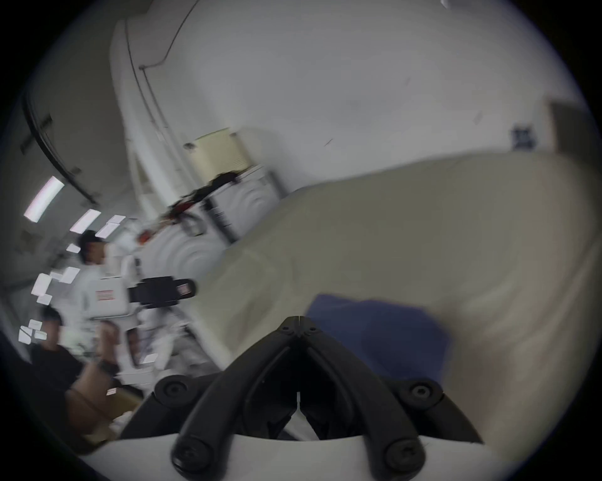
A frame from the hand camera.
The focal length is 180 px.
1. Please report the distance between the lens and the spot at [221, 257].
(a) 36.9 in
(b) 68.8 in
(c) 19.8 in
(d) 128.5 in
(a) 36.9 in
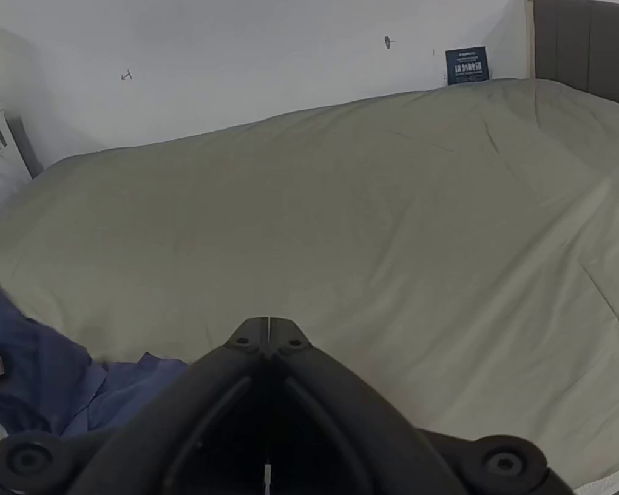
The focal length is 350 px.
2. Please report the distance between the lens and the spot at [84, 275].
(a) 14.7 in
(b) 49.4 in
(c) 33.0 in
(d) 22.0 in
(d) 22.0 in
